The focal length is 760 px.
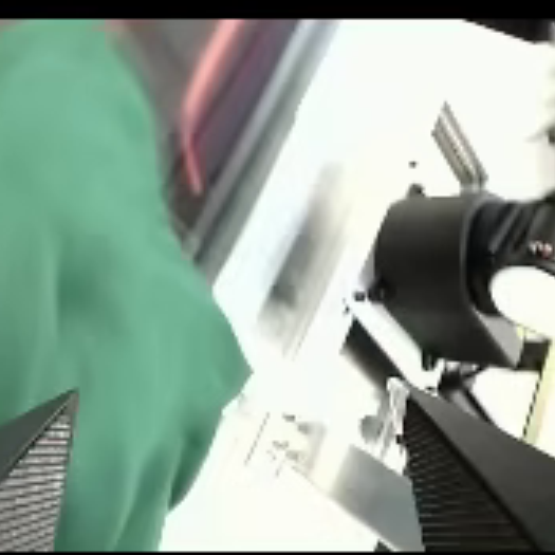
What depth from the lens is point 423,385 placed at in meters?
0.638

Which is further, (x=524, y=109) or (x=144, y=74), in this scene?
(x=524, y=109)

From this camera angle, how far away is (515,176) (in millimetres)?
821

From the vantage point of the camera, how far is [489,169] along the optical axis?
0.751 metres

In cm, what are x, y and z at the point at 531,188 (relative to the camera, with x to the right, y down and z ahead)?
(27.9, -9.8, 85.9)

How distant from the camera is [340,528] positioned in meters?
0.576

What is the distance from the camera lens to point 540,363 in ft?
2.793

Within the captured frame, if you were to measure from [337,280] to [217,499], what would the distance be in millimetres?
178

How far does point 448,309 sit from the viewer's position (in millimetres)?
555

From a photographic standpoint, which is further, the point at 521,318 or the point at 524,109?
the point at 524,109

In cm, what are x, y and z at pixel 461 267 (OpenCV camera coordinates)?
(12.6, -0.6, 53.0)

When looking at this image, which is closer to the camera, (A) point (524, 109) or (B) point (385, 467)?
(B) point (385, 467)

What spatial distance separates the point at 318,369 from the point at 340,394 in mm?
56

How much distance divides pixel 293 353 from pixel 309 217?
0.099 meters

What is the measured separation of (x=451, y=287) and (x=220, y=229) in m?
0.169

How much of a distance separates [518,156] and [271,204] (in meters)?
0.407

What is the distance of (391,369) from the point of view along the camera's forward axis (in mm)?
624

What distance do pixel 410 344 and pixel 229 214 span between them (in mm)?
204

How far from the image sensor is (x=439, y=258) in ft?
1.774

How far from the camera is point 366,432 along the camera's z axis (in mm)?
598

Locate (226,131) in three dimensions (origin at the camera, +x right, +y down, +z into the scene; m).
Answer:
(-0.033, -0.095, 0.499)
